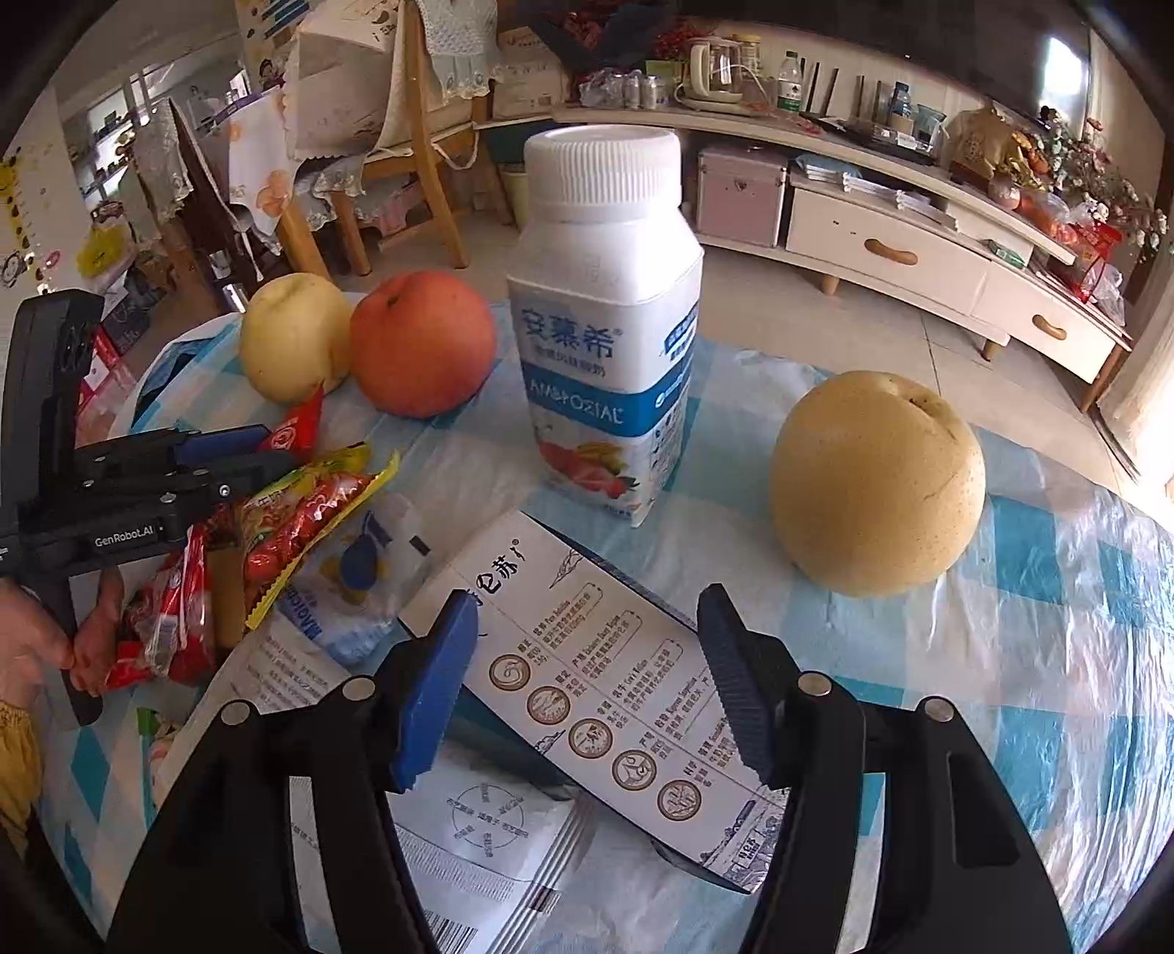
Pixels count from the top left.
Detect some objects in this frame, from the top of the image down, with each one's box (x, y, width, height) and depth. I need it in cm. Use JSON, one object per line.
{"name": "wooden chair", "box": [330, 0, 178, 275], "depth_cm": 93.5}
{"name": "white yogurt bottle", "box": [507, 125, 196, 401], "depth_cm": 9.8}
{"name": "pink case", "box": [696, 145, 92, 102], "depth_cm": 87.2}
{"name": "red apple", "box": [351, 271, 145, 147], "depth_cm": 18.1}
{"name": "red yellow snack packet", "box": [239, 443, 160, 186], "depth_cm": 13.6}
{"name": "white plastic package", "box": [277, 492, 152, 175], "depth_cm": 14.4}
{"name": "white printed box", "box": [401, 511, 385, 381], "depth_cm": 12.8}

